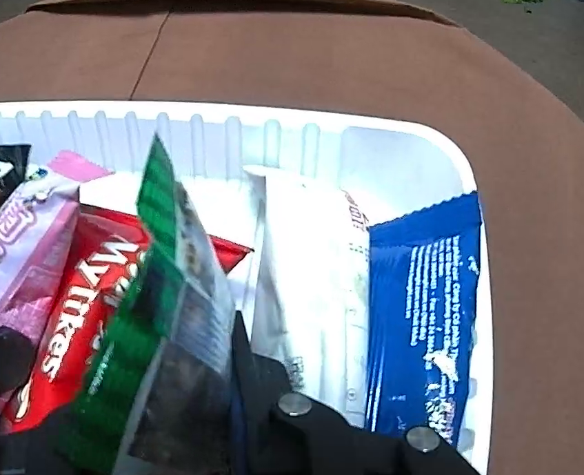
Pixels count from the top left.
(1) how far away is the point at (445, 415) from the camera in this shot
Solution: ~9.9 centimeters
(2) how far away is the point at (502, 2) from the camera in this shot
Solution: ~113.6 centimeters
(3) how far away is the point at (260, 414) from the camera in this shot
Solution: ~7.6 centimeters
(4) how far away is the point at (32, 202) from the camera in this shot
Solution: ~10.2 centimeters
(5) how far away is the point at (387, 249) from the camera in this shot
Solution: ~13.6 centimeters
